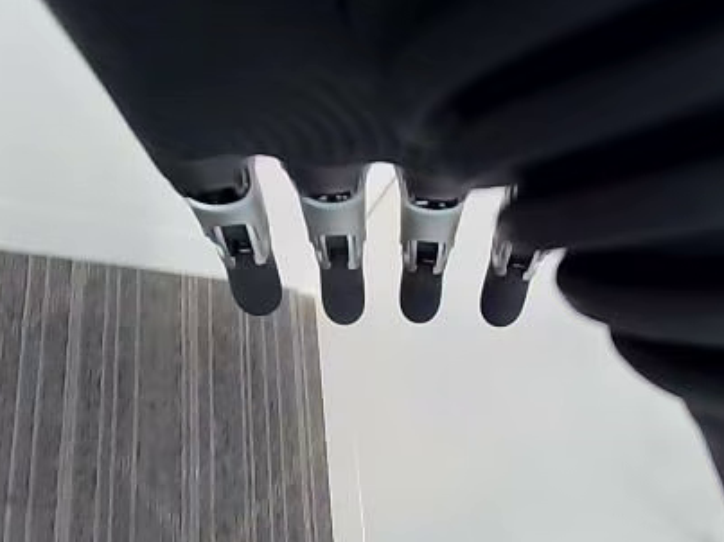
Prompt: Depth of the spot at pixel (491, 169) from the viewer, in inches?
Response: Approx. 2.5 in.

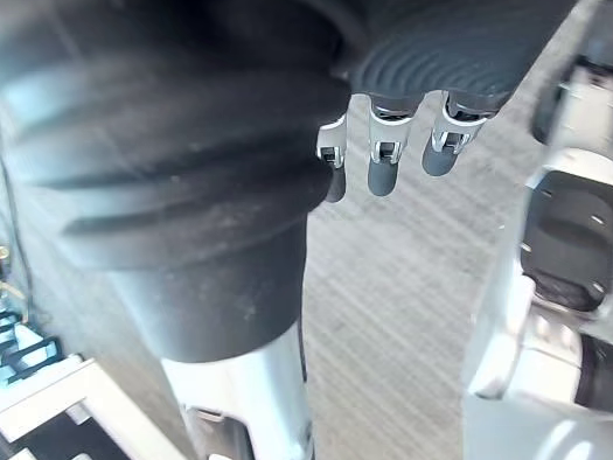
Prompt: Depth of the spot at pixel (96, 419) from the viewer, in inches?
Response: Approx. 44.5 in.

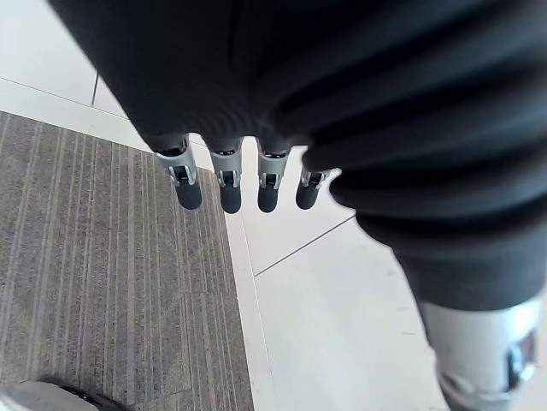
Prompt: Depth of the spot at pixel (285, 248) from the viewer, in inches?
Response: Approx. 23.7 in.

